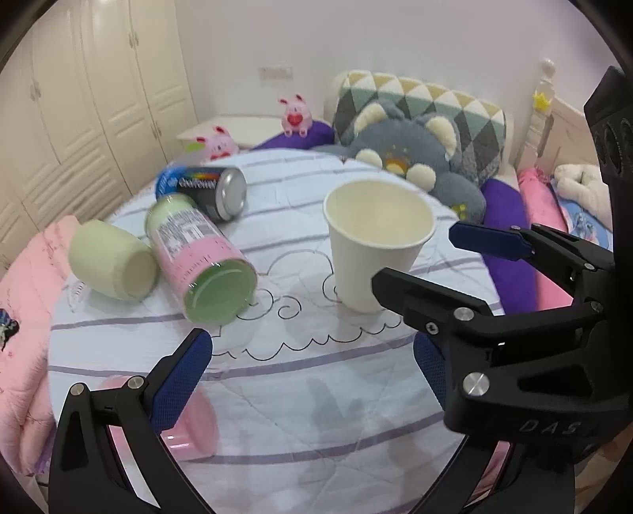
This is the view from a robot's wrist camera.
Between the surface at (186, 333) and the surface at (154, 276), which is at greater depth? the surface at (154, 276)
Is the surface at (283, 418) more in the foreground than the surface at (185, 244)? yes
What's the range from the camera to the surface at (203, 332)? 10.1 cm
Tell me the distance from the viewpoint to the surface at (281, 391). 15.5 cm
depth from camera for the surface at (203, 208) 25.4 cm
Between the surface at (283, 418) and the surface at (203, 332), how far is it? 9.0 cm
